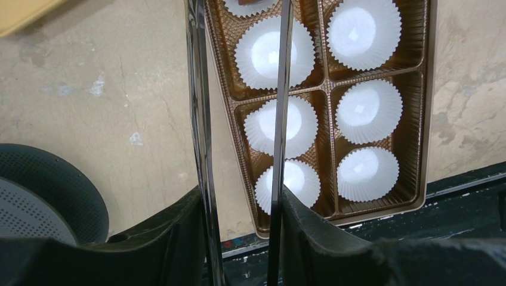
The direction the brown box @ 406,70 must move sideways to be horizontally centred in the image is left.
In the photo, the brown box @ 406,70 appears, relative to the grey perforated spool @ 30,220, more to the right.
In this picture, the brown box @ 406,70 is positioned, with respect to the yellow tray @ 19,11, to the right.
